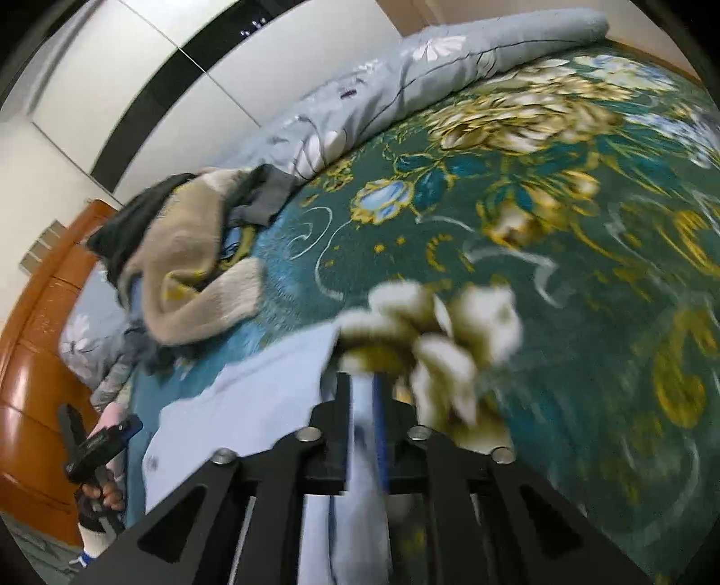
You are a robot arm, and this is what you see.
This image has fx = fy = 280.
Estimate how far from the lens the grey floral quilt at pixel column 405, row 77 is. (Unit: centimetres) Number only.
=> 30.2
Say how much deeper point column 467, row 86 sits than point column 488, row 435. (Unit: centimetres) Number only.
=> 18.4
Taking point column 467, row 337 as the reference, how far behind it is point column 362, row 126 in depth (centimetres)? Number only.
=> 19.0
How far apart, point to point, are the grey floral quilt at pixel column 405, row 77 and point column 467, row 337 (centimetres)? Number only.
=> 39.8
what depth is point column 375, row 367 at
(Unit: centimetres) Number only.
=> 17.0
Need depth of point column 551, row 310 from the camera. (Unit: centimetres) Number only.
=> 12.2
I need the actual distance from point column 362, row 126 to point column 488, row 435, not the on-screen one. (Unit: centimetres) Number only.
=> 39.8
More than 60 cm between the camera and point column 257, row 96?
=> yes
